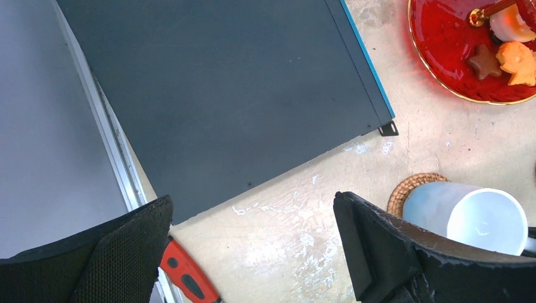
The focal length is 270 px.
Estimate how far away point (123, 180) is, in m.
0.36
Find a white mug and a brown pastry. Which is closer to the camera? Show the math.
White mug: at (471, 214), depth ~ 30.9 cm
Brown pastry: at (483, 61), depth ~ 35.1 cm
Compare the depths: 30.9 < 35.1
Answer: white mug
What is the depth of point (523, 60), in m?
0.34
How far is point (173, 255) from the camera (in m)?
0.34
